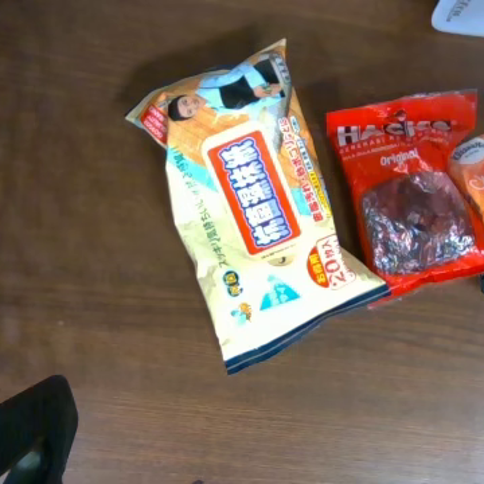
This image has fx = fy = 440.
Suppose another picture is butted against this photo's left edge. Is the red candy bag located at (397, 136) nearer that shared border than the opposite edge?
no
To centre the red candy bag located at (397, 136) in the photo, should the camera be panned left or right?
right
